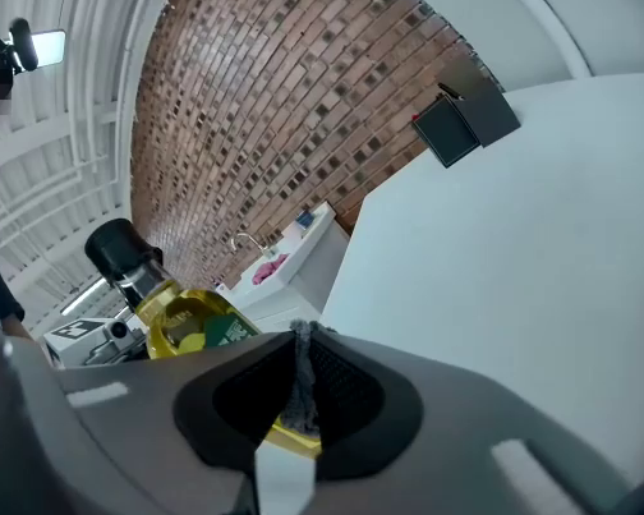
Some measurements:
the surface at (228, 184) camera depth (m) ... 0.99
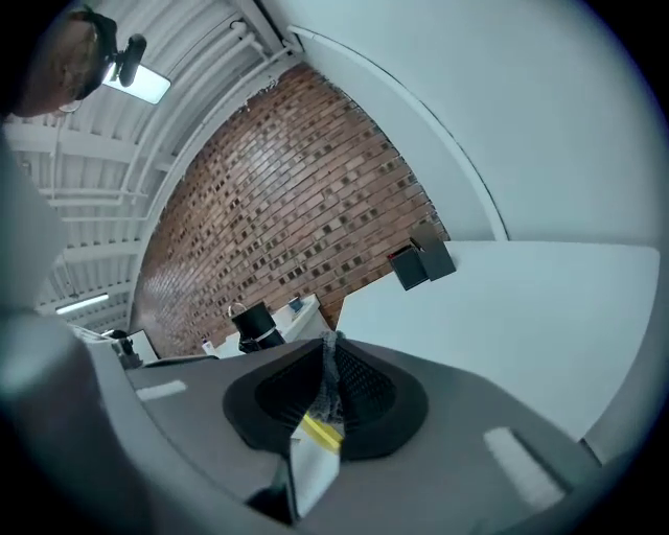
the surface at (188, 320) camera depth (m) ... 1.33
